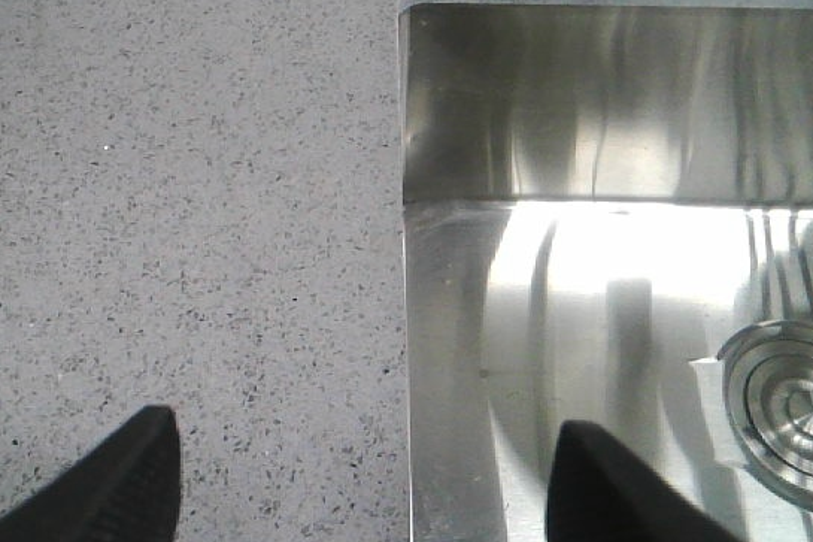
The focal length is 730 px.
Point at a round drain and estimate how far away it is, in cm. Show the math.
Position in the image: (771, 359)
Edges: (771, 323), (771, 487)
Size in the image = 487 - 323 = 164 px
Real size ≈ 11.8 cm
Depth = focal length × real size / size in the image = 730 × 11.8 / 164 = 52.5 cm
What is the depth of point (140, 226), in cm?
32.4
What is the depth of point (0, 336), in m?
0.298
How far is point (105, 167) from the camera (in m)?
0.339
